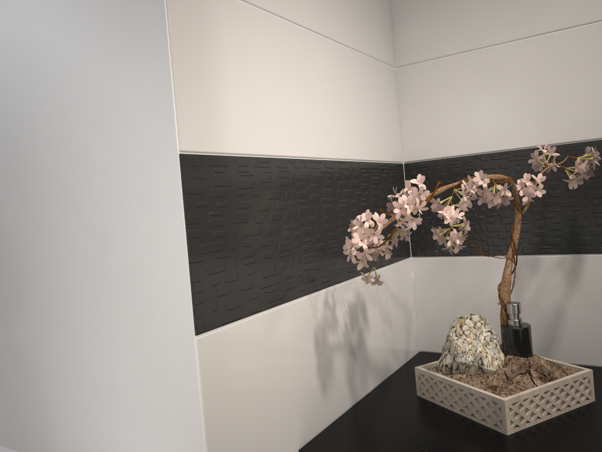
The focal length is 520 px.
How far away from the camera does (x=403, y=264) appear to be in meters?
1.48

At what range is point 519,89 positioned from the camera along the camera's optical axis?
1.35 metres

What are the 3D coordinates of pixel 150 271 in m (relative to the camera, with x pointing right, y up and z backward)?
(-0.24, -0.10, -0.83)

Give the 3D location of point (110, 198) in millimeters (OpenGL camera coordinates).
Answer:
(-321, 17, -878)

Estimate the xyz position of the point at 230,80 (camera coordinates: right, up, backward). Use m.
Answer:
(-0.12, 0.22, -0.89)

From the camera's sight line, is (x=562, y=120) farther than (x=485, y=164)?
No

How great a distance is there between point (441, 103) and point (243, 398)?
986 mm

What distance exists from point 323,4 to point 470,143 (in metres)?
0.56

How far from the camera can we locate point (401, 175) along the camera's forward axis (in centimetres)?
152

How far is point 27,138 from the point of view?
3.29 feet

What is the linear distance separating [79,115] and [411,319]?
1.05 meters

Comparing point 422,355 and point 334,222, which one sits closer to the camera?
point 334,222

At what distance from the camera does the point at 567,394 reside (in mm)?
1066

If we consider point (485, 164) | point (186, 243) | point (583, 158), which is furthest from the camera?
point (485, 164)

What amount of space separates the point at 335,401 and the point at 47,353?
0.59m

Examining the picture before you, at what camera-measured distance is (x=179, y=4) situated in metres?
0.80

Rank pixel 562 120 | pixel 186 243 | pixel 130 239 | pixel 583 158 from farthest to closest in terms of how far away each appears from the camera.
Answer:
pixel 562 120 > pixel 583 158 > pixel 130 239 > pixel 186 243

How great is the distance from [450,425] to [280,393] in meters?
0.36

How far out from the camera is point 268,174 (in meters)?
0.97

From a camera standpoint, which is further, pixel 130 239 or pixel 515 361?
pixel 515 361

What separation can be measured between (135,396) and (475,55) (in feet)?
3.85

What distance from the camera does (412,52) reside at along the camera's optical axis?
1.50 metres

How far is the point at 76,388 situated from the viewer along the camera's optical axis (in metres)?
0.96
